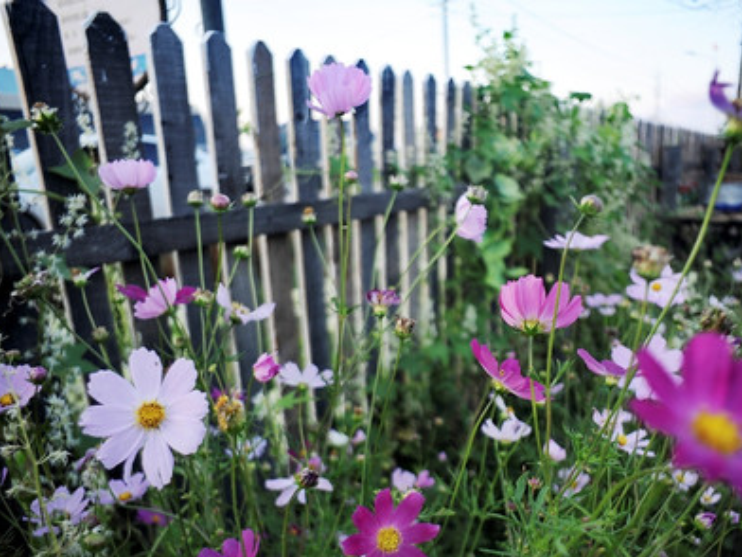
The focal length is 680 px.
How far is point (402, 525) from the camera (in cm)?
35.9
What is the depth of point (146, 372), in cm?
33.4
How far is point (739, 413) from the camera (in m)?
0.22
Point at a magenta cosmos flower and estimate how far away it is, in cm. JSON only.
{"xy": [733, 427], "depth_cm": 22.2}
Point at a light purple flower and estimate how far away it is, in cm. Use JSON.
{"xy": [146, 415], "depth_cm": 33.5}
